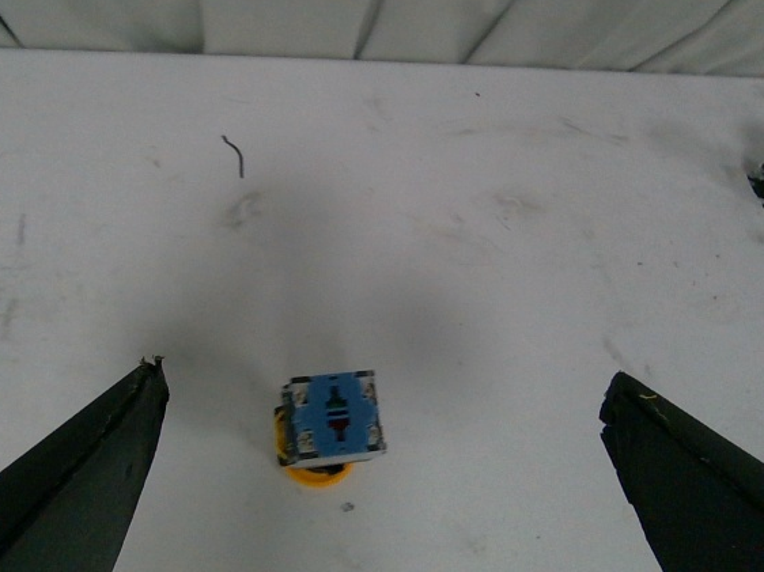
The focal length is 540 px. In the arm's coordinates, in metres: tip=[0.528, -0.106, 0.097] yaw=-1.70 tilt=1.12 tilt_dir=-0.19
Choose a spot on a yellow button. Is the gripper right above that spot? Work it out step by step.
Yellow button: pixel (333, 421)
Going straight down, the gripper lands at: (294, 512)
Offset right in the picture ≈ 0.007 m
Offset up in the picture ≈ 0.019 m
Picture right, in the arm's axes = (cos(yaw), sin(yaw)) = (cos(-1.70), sin(-1.70)) = (-0.129, -0.992)
Picture up, in the arm's axes = (-sin(yaw), cos(yaw)) = (0.992, -0.129)
Move = offset right × picture right + offset up × picture up = 0.007 × (-0.129, -0.992) + 0.019 × (0.992, -0.129) = (0.018, -0.009) m
Goal = tip + move = (0.528, -0.106) + (0.018, -0.009) = (0.546, -0.115) m
Length of the move = √(0.018² + (-0.009)²) = 0.02012 m
Lined up (within 0.02 m)? 0.02012 ≥ 0.02, so no
